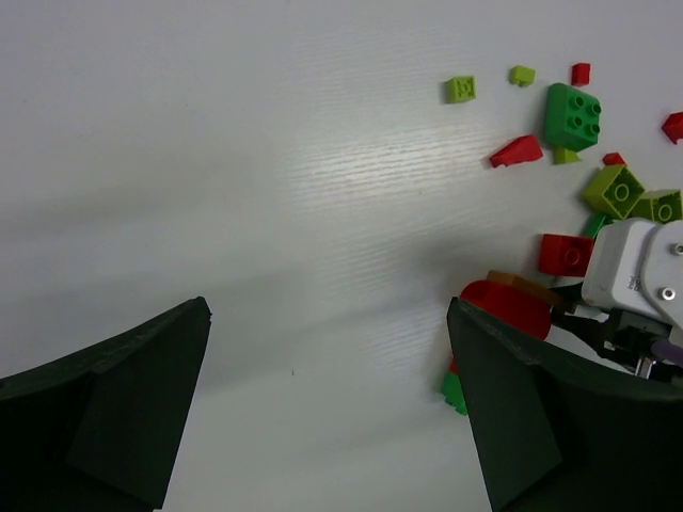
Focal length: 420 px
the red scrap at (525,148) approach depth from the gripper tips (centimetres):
17.7
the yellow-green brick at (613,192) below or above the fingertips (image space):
above
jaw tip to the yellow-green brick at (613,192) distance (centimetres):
29.1
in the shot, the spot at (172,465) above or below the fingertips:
below
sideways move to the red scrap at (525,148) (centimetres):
right: 14.2
